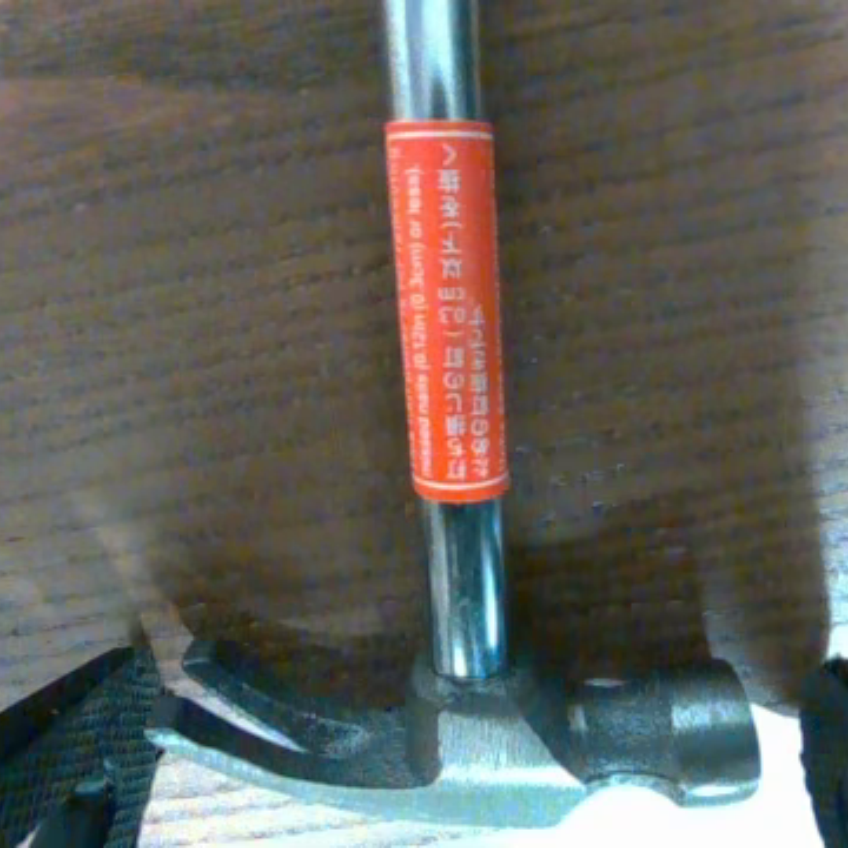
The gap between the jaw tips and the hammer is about 1.3 centimeters.
